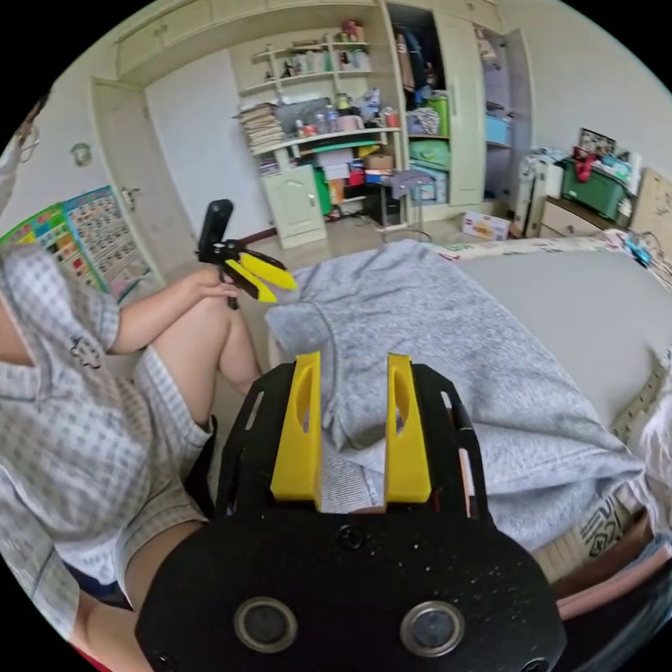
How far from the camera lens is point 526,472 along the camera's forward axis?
0.171 m

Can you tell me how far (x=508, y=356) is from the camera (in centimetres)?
28.9

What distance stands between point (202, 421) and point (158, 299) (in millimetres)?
286

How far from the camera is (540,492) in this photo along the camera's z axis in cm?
15.1

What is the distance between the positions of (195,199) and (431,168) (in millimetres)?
2559

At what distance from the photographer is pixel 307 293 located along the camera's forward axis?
1.550 ft

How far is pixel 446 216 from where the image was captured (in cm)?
222.4

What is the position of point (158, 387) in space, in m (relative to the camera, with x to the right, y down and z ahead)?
(-0.356, 0.092, 0.374)

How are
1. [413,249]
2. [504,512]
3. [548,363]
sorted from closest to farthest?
[504,512] → [548,363] → [413,249]

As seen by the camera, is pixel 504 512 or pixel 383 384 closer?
pixel 504 512

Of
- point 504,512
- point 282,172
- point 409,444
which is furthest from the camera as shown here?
point 282,172

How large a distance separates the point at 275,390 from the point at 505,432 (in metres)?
0.277

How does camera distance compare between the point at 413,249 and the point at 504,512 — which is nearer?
the point at 504,512

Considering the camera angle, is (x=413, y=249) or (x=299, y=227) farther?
(x=299, y=227)

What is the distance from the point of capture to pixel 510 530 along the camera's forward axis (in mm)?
135

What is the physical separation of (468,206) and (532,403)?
279.9cm

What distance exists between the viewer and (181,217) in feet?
6.886

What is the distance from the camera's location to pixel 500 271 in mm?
460

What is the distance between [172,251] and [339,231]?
5.781ft

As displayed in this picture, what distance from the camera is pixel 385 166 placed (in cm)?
189.3

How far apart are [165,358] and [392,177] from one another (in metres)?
1.833

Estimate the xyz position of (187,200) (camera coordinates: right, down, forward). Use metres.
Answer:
(-1.711, -1.576, 2.114)

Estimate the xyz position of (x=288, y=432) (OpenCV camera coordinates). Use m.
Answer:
(-0.017, 0.033, 0.074)
